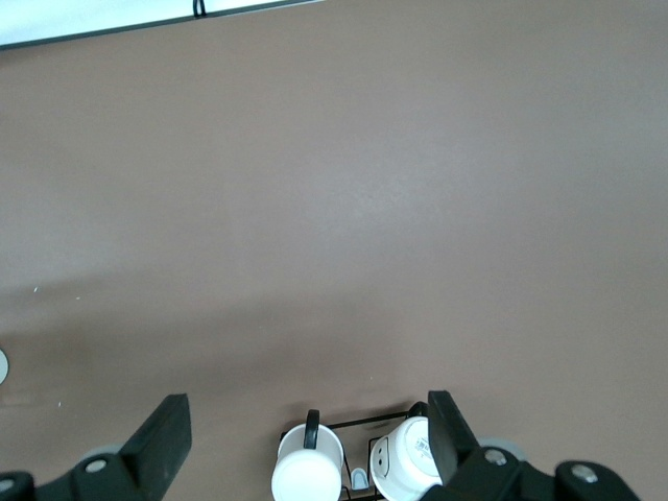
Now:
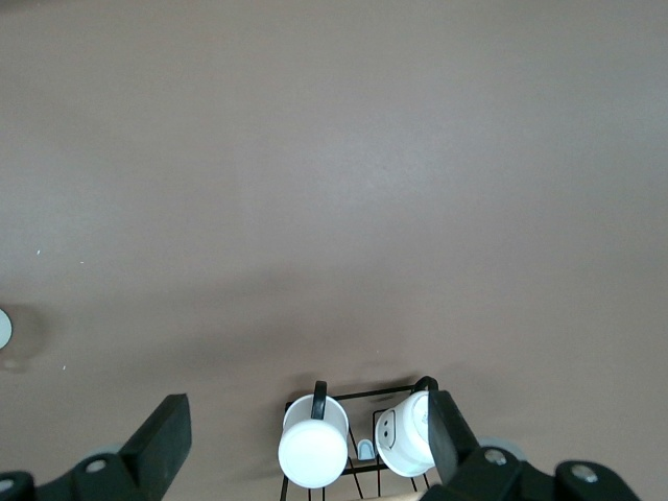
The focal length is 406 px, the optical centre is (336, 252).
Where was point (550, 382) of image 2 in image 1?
[546, 404]
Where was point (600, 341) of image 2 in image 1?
[594, 361]
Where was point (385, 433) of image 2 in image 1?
[379, 461]
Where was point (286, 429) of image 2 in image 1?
[279, 460]
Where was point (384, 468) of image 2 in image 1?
[381, 498]
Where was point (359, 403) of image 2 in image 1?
[354, 431]
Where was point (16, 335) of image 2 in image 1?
[12, 372]
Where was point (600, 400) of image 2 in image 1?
[598, 421]
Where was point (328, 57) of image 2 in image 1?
[312, 94]
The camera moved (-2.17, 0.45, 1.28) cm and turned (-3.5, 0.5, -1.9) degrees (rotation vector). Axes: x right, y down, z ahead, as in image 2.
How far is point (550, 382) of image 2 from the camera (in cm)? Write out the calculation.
In image 1: (546, 404)
Lens distortion: small
Corrected for the turn = (546, 404) rotated by (3.5, -0.5, 1.9) degrees = (533, 382)
Shift in x = 533 - 550 = -17 px
Pixels from centre = 533 - 336 = 197 px
Depth = (focal length * move right - pixels from centre * move ahead) / shift = (406 * (-2.17) - 197 * 1.28) / (-17) = (-881.02 - 252.16) / (-17) = -1133.18 / (-17) = 66.7 cm
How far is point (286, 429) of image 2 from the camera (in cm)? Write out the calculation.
In image 1: (279, 460)
Lens distortion: small
Corrected for the turn = (279, 460) rotated by (3.5, -0.5, 1.9) degrees = (271, 428)
Shift in x = 271 - 286 = -15 px
Pixels from centre = 271 - 336 = -65 px
Depth = (focal length * move right - pixels from centre * move ahead) / shift = (406 * (-2.17) - (-65) * 1.28) / (-15) = (-881.02 - (-83.2)) / (-15) = -797.82 / (-15) = 53.2 cm
